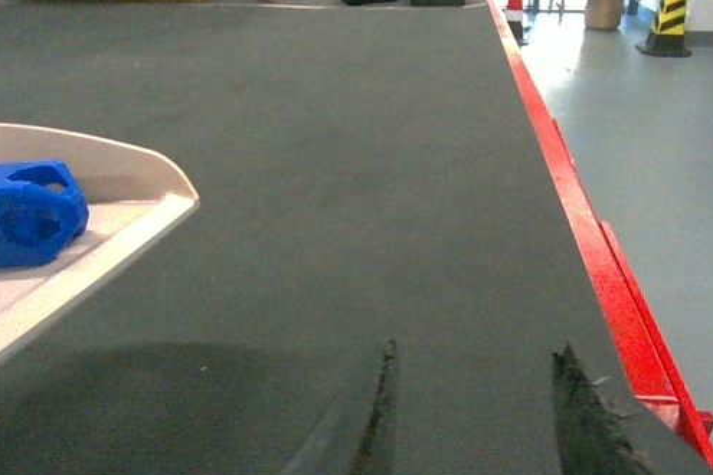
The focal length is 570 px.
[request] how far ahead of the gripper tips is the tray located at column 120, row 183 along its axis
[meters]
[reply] 0.245 meters.
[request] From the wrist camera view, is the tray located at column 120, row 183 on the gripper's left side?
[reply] yes
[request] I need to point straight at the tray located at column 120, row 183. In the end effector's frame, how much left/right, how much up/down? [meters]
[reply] 0.201 meters to the left, 0.086 meters down.
